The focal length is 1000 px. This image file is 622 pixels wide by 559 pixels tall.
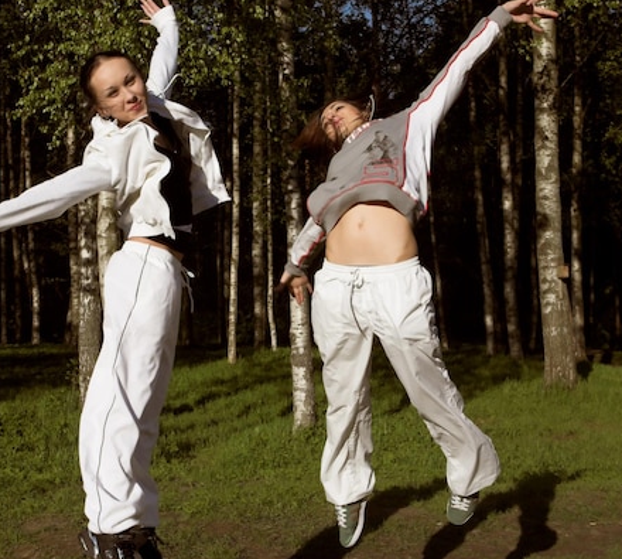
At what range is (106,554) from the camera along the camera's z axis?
4709 millimetres

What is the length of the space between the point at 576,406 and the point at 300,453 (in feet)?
16.3

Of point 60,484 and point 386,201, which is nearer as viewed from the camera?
point 386,201

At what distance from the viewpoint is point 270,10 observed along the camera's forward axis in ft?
43.6

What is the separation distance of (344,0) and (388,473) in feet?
44.8

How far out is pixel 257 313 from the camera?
2562 centimetres

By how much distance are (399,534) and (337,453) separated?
3309 mm

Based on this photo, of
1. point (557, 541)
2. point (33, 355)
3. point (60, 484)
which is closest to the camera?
point (557, 541)

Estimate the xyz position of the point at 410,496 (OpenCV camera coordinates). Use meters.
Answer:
(1.00, 2.18, 10.13)

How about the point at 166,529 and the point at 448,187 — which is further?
the point at 448,187

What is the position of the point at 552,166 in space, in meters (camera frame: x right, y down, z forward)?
(3.79, -1.78, 15.84)

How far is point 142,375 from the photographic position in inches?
190

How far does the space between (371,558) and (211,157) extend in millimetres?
4296

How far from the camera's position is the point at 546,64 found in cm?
1566

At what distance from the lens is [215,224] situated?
37.2 m

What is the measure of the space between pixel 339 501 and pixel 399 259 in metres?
1.52

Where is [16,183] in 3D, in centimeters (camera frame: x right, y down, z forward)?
(-1010, -329, 3381)

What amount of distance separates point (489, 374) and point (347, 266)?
1399 centimetres

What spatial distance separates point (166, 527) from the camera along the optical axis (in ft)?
29.8

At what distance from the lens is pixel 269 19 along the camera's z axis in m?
13.2

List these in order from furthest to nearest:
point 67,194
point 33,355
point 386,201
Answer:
point 33,355
point 386,201
point 67,194

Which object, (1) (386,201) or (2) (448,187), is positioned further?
(2) (448,187)

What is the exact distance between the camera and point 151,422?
4923 millimetres
